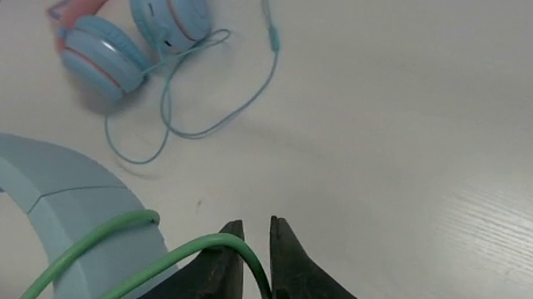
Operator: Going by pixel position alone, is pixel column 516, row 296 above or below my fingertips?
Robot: below
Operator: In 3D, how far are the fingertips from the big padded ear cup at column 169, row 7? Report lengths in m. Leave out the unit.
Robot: 0.323
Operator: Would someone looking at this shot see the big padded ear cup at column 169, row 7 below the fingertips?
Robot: no
